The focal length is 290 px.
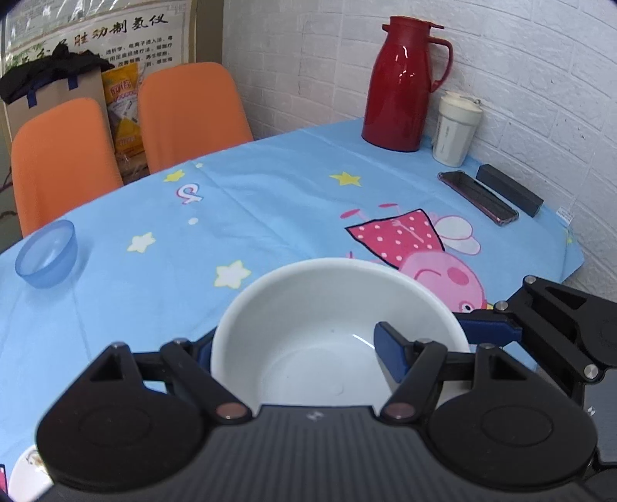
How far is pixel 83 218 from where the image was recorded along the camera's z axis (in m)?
0.328

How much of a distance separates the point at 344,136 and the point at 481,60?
356 millimetres

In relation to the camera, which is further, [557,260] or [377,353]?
[557,260]

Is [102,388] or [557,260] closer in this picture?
[102,388]

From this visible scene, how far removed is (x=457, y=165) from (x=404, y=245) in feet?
1.092

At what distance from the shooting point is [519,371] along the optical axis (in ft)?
0.221

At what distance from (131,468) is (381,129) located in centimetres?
62.2

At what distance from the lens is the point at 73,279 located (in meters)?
0.247

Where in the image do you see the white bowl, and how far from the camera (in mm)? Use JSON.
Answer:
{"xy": [331, 329], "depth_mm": 145}

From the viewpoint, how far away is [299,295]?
5.28 inches

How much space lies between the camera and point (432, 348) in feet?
0.308

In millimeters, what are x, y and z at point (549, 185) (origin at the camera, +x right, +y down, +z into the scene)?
(471, -146, 434)

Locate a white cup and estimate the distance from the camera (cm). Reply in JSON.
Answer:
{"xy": [457, 129], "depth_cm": 47.6}

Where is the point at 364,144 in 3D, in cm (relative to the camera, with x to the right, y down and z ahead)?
(9.8, -24.0, 57.4)

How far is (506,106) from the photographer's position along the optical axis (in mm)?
432

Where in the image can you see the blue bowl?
(45, 253)

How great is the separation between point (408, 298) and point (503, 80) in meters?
0.571

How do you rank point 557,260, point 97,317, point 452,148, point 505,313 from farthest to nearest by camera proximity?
point 452,148 > point 557,260 > point 97,317 > point 505,313

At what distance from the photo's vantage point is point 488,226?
1.275ft

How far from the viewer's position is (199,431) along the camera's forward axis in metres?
0.051
